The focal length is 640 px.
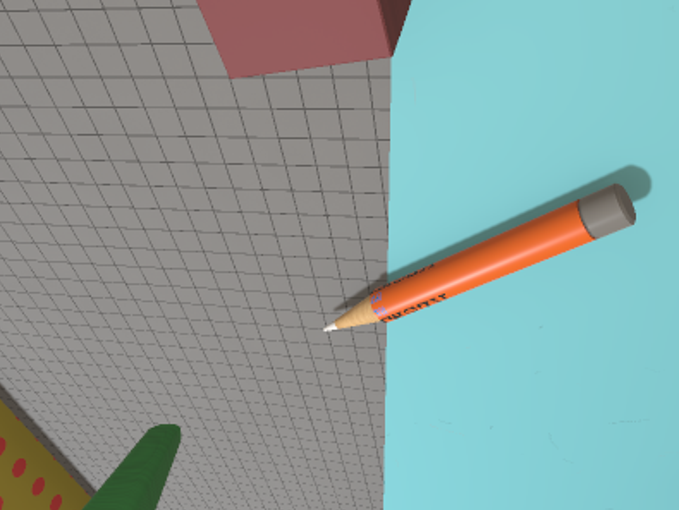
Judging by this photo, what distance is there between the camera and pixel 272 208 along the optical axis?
0.25m

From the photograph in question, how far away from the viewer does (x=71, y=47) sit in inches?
8.58

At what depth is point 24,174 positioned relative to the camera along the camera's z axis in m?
0.27

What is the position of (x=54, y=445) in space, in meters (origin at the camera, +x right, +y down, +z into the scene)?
(-0.193, 0.130, 0.453)

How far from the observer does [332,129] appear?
21.7cm

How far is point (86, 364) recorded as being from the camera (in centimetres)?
36.5

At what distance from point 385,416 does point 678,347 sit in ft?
0.49

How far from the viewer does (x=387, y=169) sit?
223 mm

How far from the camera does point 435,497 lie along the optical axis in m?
0.39

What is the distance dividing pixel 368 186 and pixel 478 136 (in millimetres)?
45

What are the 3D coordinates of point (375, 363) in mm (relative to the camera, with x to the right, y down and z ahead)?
(18, 52, 305)

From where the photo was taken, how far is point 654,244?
0.22 meters

